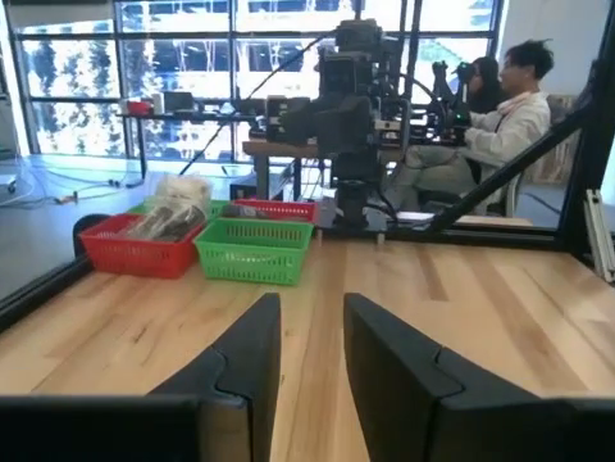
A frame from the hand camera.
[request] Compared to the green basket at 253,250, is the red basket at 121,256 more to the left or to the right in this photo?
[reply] left
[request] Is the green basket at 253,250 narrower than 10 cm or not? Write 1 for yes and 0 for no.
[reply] 0
